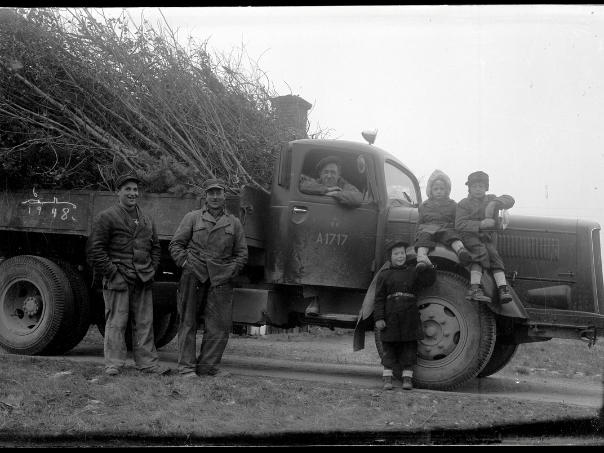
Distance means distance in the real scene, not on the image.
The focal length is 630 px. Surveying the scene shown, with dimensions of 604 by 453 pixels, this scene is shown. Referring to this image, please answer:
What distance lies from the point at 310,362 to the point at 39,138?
158 inches

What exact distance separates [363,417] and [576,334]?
2.06 meters

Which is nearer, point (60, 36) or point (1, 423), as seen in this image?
point (1, 423)

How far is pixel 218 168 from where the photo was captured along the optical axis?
267 inches

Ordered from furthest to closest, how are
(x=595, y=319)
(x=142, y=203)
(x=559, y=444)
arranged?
(x=142, y=203) > (x=595, y=319) > (x=559, y=444)

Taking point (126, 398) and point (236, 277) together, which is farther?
point (236, 277)

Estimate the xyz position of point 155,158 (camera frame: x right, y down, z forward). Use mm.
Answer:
(-1550, -717, 6668)

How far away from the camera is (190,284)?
5.70 meters

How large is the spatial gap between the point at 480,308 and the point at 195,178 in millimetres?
3076

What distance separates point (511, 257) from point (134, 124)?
4.13 meters

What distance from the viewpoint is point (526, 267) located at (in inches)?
218

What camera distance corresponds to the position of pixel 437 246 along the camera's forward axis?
543 centimetres

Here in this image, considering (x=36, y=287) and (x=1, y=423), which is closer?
(x=1, y=423)

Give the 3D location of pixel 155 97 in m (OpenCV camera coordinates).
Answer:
(-1.59, -1.40, 6.86)

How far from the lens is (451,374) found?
5.23m

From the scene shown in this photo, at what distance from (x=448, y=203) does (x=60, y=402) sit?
3445mm

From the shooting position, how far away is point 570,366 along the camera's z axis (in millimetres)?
6989

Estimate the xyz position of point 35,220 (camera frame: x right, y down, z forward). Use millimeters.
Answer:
(-2762, -67, 6532)

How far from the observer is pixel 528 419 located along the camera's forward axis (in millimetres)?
4387

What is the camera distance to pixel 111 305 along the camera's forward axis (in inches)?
225

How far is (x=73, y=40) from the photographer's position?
6.87 metres

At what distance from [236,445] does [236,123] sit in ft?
13.1

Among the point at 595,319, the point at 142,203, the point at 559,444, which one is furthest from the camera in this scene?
the point at 142,203
